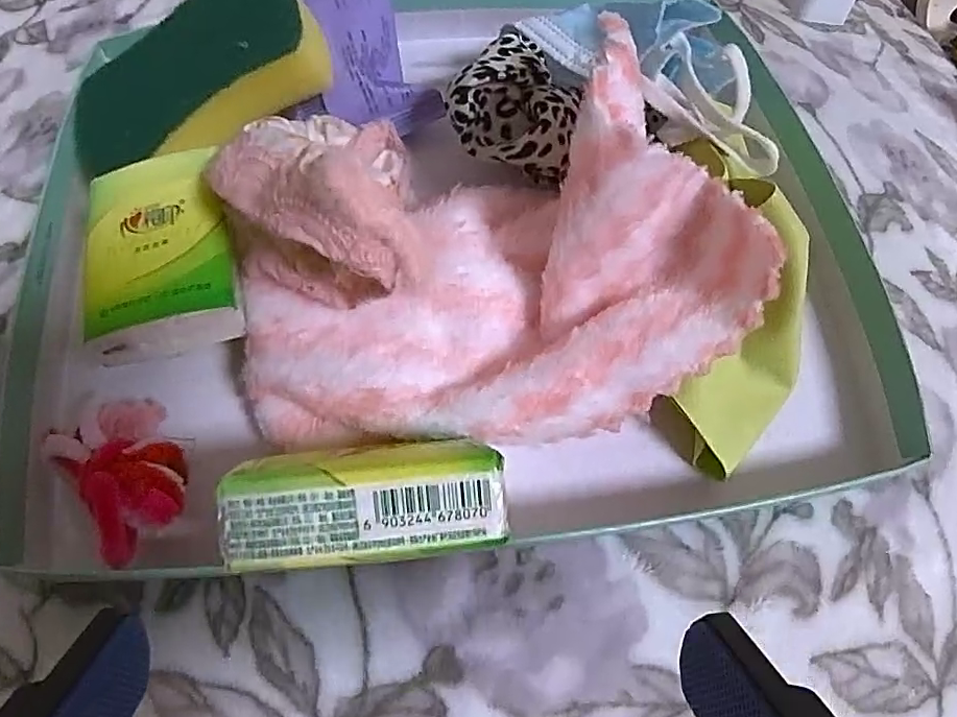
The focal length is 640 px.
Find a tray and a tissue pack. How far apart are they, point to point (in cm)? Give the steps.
Tray: at (858, 277), depth ≈ 18.9 cm
Tissue pack: at (362, 511), depth ≈ 13.7 cm
Difference across the image ≈ 19.0 cm
Depth difference = 18.9 - 13.7 = 5.2 cm
Distance = √(difference across the image² + depth difference²) = √(19.0² + 5.2²) = 19.7 cm
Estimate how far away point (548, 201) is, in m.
0.20
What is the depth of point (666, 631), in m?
0.17
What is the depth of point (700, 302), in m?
0.17
